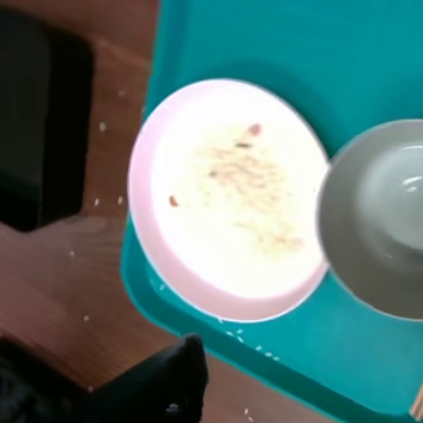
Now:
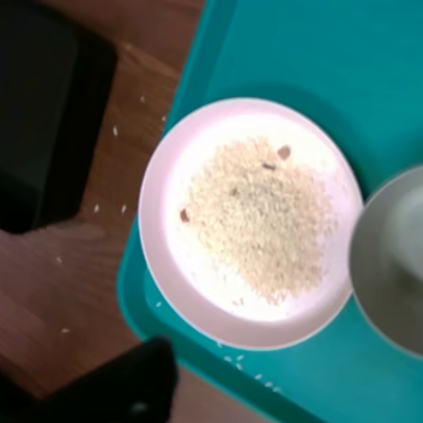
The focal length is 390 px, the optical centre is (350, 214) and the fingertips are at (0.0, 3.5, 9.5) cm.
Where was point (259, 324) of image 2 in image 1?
[251, 297]
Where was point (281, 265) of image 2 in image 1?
[264, 240]
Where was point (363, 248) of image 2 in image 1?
[334, 219]
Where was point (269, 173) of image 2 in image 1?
[242, 151]
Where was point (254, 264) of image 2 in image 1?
[239, 241]
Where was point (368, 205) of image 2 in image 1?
[330, 173]
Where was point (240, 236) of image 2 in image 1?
[223, 215]
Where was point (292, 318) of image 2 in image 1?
[280, 289]
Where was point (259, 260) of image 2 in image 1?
[243, 237]
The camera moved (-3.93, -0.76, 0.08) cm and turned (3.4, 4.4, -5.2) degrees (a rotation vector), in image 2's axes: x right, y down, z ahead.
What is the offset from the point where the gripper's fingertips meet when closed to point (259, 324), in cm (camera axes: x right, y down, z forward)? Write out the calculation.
Match in image 1: (251, 297)
Lens distortion: small
With the camera's turn undone = (251, 297) rotated by (-3.4, -4.4, 5.2) degrees = (208, 313)
Disparity in x = 208 - 259 = -51 px
Pixels from centre = 208 - 350 = -142 px
Depth = (focal length * move right - pixels from centre * move ahead) / disparity = (390 * (-3.93) - (-142) * 0.08) / (-51) = (-1532.7 - (-11.36)) / (-51) = -1521.34 / (-51) = 29.8 cm
Right of the camera = (x - centre x) * depth / focal length = (259 - 350) * 29.8 / 390 = -7.0 cm
Down from the camera = (y - centre y) * depth / focal length = (324 - 214) * 29.8 / 390 = 8.4 cm
From the fingertips = (right, down, depth) - fingertips = (-7.0, 8.4, 29.8) - (0.0, 3.5, 9.5) = (-7.0, 4.9, 20.3) cm
Would the fingertips close on that exact spot? no
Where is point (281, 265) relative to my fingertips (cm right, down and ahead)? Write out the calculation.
Match in image 1: (264, 240)
Lens distortion: small
With the camera's turn undone = (264, 240) rotated by (-3.4, -4.4, 5.2) degrees = (228, 255)
Disparity in x = 228 - 281 = -53 px
Pixels from centre = 228 - 350 = -122 px
Depth = (focal length * move right - pixels from centre * move ahead) / disparity = (390 * (-3.93) - (-122) * 0.08) / (-53) = (-1532.7 - (-9.76)) / (-53) = -1522.94 / (-53) = 28.7 cm
Right of the camera = (x - centre x) * depth / focal length = (281 - 350) * 28.7 / 390 = -5.1 cm
Down from the camera = (y - centre y) * depth / focal length = (265 - 214) * 28.7 / 390 = 3.8 cm
From the fingertips = (right, down, depth) - fingertips = (-5.1, 3.8, 28.7) - (0.0, 3.5, 9.5) = (-5.1, 0.3, 19.2) cm
Would the fingertips close on that exact spot? no
